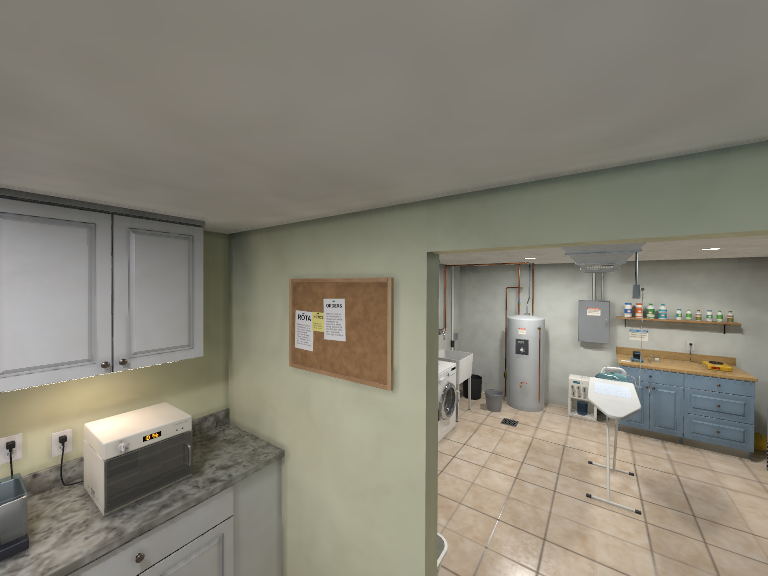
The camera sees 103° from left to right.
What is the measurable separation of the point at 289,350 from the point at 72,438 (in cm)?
110.5

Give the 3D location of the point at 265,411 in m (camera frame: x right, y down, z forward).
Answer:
(-0.740, 0.771, 1.913)

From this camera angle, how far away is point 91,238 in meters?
1.339

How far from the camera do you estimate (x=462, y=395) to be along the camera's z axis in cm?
524.4

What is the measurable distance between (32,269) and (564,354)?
18.491 feet

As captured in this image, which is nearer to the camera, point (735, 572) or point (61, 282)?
point (61, 282)

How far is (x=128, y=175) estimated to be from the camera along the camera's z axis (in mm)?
999

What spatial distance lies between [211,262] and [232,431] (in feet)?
3.709

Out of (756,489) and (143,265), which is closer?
(143,265)

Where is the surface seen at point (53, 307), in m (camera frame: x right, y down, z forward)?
(-1.339, 0.079, 1.241)

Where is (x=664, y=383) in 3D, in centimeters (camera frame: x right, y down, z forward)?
(335.5, 114.2, 366.5)

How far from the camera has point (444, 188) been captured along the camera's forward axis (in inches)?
44.05

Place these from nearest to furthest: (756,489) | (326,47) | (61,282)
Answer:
(326,47)
(61,282)
(756,489)

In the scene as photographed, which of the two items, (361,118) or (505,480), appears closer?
(361,118)

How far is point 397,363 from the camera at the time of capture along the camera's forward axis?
1351 mm

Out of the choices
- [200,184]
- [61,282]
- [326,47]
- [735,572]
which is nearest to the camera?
[326,47]

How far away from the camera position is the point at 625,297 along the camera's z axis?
435.9 centimetres

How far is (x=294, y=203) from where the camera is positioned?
1335mm

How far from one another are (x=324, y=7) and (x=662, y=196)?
0.969 metres

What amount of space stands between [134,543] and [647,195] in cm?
219.6

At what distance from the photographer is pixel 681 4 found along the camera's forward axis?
384mm

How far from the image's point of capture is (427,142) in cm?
75.8

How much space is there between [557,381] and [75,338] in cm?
553.5
